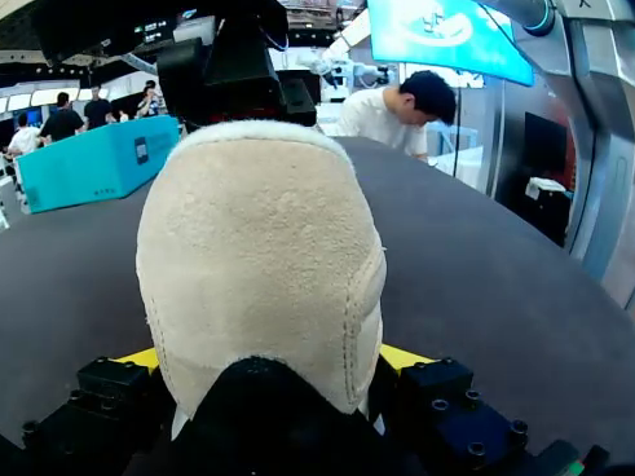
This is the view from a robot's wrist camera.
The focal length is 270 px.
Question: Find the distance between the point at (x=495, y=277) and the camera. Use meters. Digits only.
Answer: 0.210

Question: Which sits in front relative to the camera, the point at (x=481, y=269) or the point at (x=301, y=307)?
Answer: point at (x=301, y=307)

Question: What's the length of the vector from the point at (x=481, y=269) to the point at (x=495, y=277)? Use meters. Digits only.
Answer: 0.017

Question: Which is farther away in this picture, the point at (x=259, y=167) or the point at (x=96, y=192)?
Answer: point at (x=96, y=192)

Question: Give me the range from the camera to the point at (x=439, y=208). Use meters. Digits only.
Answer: 0.351

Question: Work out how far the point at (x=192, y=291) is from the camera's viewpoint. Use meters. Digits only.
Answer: 0.060

